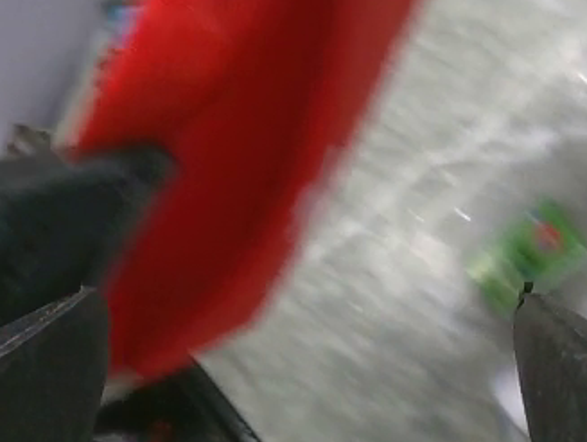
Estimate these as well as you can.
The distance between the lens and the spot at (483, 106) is 39.6 cm.
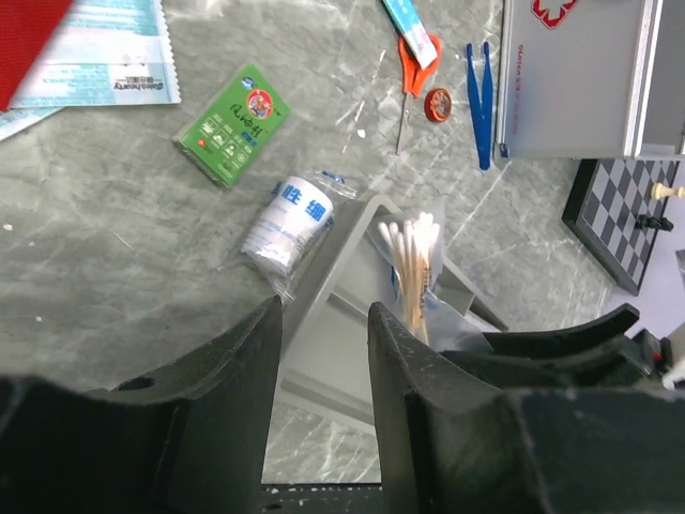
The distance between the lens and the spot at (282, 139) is 25.7 cm.
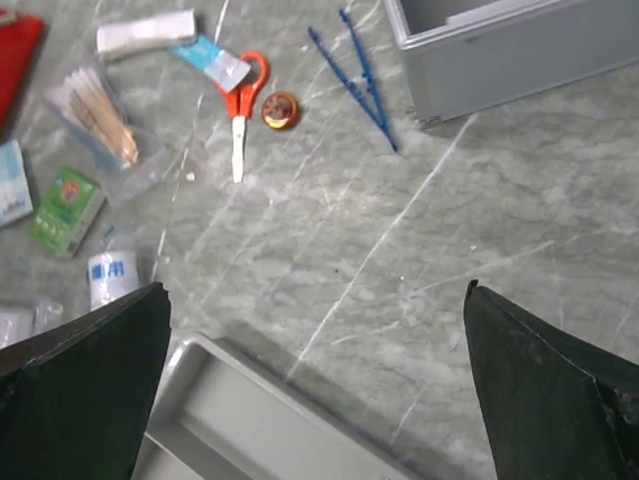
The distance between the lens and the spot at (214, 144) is 36.8 cm.
